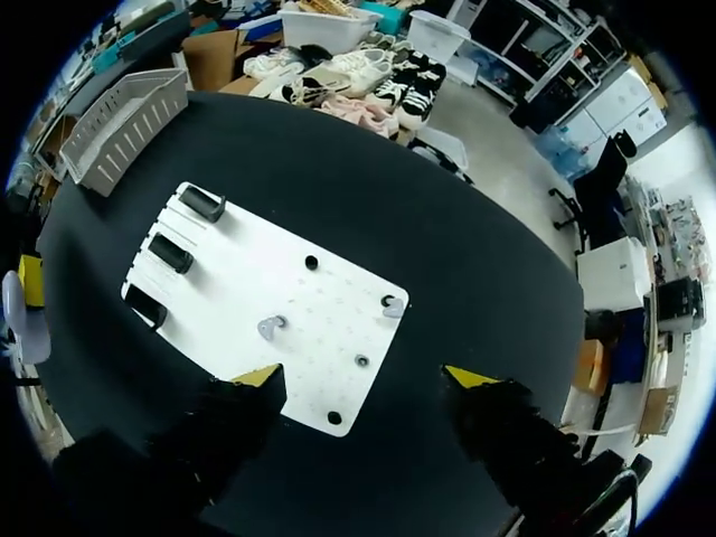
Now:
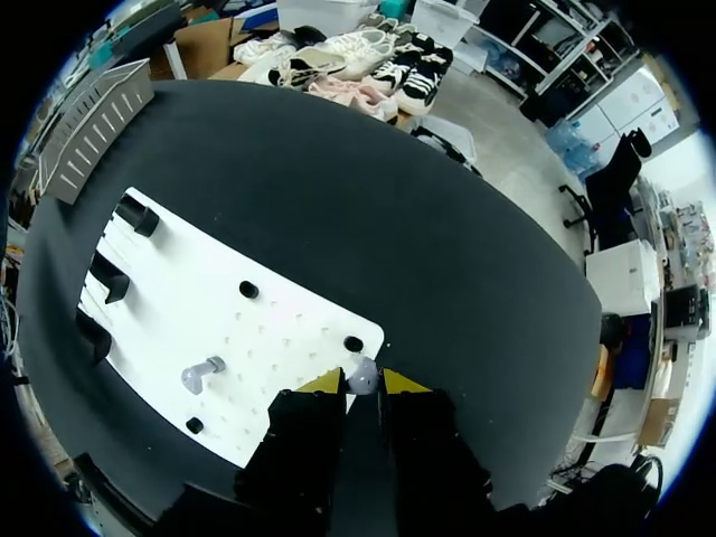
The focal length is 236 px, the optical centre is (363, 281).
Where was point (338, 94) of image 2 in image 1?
[347, 112]
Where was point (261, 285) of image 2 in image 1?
[319, 260]
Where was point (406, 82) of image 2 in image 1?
[405, 99]
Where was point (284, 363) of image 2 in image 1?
[337, 317]
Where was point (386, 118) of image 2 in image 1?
[389, 134]
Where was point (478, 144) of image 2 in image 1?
[469, 153]
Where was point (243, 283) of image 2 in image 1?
[308, 257]
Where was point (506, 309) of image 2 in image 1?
[495, 283]
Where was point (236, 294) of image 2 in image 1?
[300, 266]
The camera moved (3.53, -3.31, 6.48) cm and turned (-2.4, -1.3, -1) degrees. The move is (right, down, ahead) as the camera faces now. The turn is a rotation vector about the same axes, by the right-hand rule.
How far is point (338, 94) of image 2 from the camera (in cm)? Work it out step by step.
Match in image 1: (347, 112)
Lens distortion: too large to triangulate
Depth ≈ 40.4 cm
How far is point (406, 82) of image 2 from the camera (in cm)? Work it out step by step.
Match in image 1: (405, 99)
Lens distortion: too large to triangulate
Depth ≈ 47.7 cm
